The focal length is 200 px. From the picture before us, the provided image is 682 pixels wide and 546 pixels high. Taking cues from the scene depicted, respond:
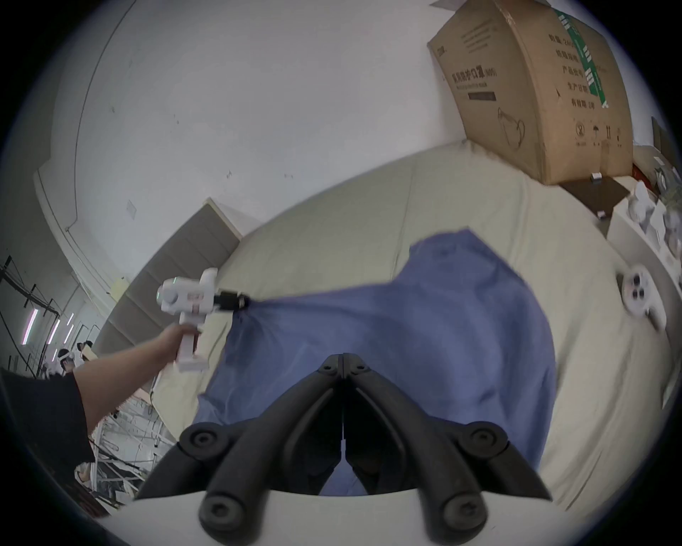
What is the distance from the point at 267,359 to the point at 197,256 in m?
0.973

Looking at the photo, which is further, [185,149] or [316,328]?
[185,149]

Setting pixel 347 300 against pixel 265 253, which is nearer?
pixel 347 300

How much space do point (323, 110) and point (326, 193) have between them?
1.365ft

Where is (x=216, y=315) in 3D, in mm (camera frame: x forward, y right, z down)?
(638, -457, 154)

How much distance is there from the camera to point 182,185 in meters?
1.081

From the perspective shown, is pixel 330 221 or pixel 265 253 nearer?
pixel 330 221

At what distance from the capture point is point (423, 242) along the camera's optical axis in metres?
0.358

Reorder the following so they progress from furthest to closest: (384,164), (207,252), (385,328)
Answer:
(207,252)
(384,164)
(385,328)

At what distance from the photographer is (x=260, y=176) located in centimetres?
101.5

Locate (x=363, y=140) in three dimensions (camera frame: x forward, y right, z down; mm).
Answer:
(820, 105, -628)

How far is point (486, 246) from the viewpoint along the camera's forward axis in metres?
0.279

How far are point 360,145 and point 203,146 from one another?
0.945 m

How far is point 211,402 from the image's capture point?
337 millimetres

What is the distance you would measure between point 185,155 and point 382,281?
1.462 metres

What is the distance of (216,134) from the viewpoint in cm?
82.9

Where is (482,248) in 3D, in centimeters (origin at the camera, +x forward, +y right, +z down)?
(27.8, 23.4, -4.1)

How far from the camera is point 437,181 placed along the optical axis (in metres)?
0.518

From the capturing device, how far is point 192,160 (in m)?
0.945

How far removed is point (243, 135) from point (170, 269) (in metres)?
0.814

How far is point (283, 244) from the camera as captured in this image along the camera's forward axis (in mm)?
735

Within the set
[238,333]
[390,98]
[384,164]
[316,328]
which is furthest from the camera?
[384,164]

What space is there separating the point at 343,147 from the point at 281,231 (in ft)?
1.666
